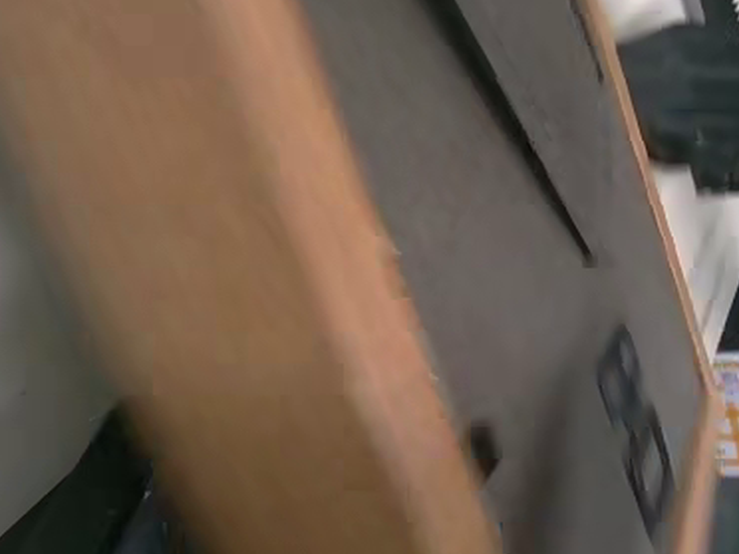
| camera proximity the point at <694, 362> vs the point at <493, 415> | point at <493, 415> |
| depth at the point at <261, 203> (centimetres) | 5.8 |
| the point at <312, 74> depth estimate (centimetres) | 6.2 |
